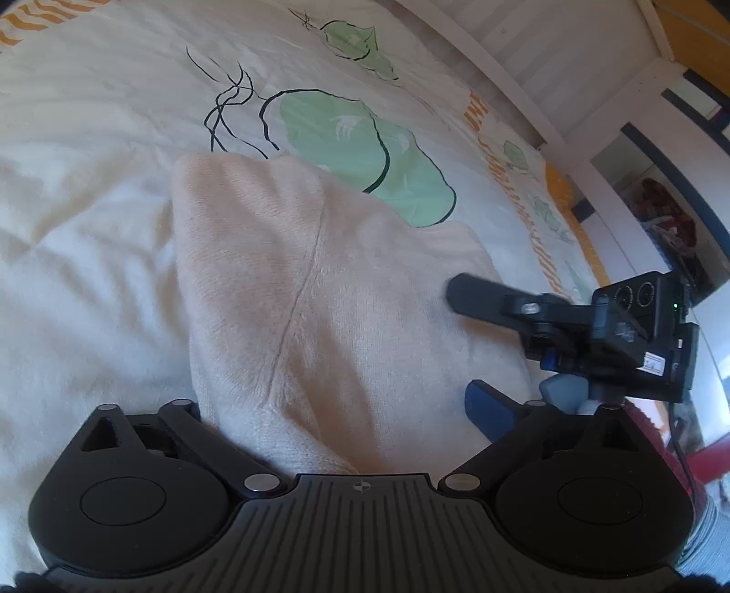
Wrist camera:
Prompt: Work out how far the point at column 610, row 86 is from the camera's viewpoint. Tell me briefly.
Response: Roughly 0.90 m from the viewpoint.

Prompt: Where in the image do you see the small peach knitted garment, and how far from the camera (in meters)?
Response: column 319, row 283, 0.14 m

Prompt: Judge whether the point at column 119, row 409 lies more than 0.057 m away from the camera.
Response: Yes

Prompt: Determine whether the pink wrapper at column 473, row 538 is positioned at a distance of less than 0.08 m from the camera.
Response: I can't answer that: there isn't a pink wrapper in the photo.

